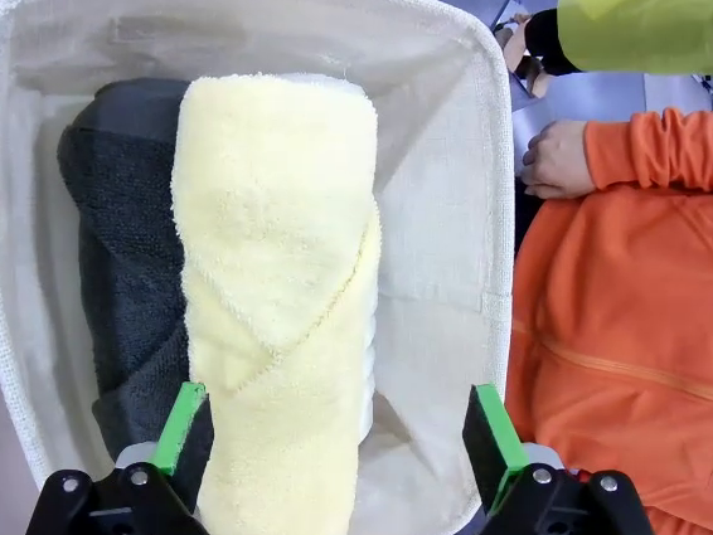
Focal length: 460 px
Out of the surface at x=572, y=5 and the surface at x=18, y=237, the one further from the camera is the surface at x=572, y=5.
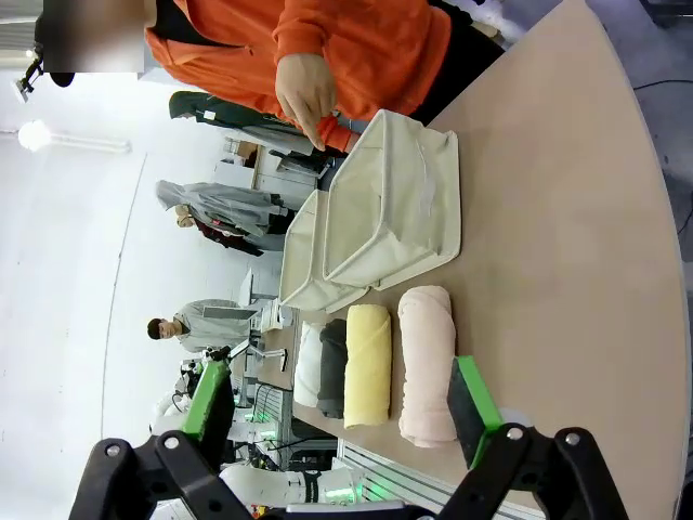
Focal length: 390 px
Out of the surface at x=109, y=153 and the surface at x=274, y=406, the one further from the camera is the surface at x=109, y=153.
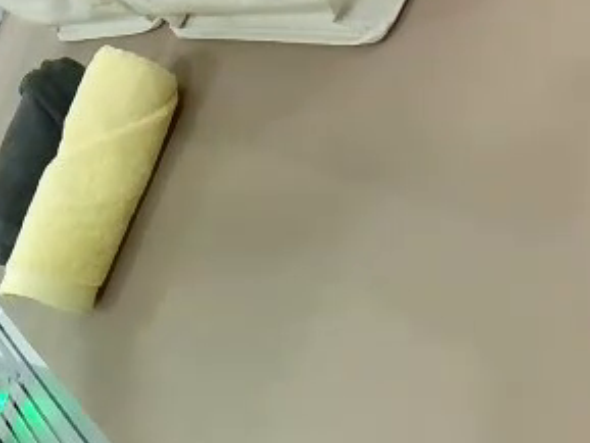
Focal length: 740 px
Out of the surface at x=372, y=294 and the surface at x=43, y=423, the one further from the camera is the surface at x=43, y=423.
